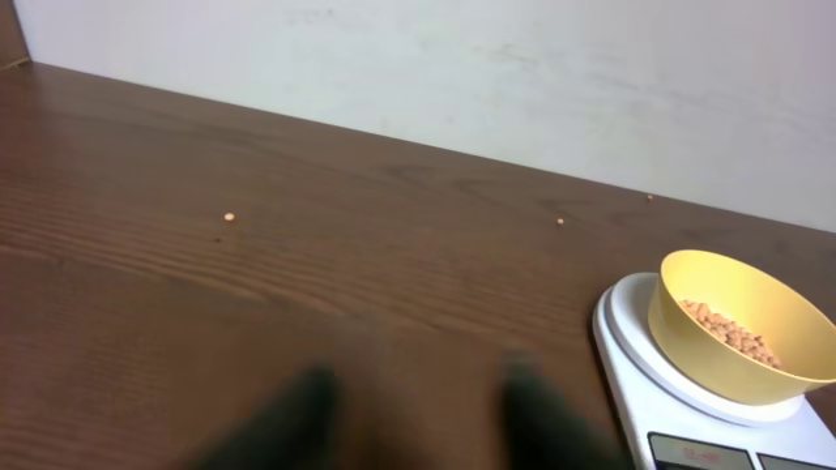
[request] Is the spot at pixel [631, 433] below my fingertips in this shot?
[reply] Yes.
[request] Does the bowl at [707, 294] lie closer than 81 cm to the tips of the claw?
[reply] Yes.
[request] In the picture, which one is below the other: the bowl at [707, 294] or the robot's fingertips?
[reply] The robot's fingertips.
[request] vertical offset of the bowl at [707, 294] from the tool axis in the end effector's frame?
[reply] Down 12.0 cm.
